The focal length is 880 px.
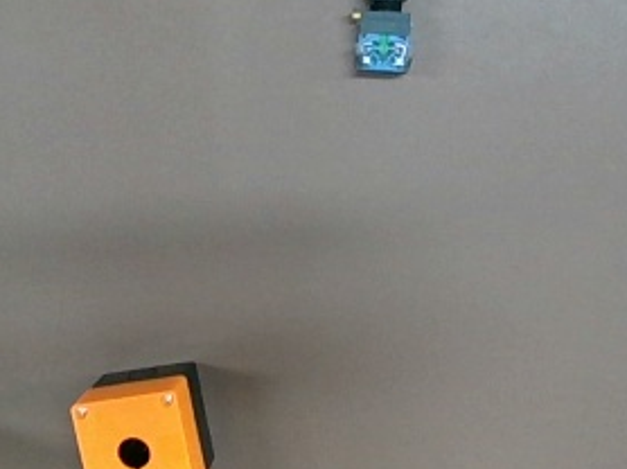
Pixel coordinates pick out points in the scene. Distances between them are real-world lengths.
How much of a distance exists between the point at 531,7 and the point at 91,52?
30.0cm

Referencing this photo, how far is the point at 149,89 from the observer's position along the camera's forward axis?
605 millimetres

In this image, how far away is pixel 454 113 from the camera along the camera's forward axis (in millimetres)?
590

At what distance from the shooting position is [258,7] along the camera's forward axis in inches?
23.20

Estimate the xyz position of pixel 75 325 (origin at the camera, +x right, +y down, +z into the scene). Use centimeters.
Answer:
(-17.0, 6.5, 63.8)

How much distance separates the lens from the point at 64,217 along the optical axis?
625mm

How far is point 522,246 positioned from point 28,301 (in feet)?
1.158

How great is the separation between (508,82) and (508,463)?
0.273 m

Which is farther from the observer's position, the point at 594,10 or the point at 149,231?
the point at 149,231

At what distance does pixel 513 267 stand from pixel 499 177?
64 millimetres

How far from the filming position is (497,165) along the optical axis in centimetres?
59.3

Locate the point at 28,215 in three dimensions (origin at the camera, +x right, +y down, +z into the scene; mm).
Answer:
(-201, -14, 627)

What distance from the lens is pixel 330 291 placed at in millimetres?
618

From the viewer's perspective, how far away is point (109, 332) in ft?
2.088

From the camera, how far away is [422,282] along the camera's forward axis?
0.612 meters

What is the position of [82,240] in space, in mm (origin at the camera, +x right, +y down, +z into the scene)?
(-162, 4, 627)

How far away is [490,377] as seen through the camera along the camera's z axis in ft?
2.033

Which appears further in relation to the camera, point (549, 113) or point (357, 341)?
point (357, 341)

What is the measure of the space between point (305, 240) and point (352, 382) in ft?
0.356

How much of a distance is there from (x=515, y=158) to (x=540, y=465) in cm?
22.4

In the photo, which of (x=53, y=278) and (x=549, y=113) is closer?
(x=549, y=113)
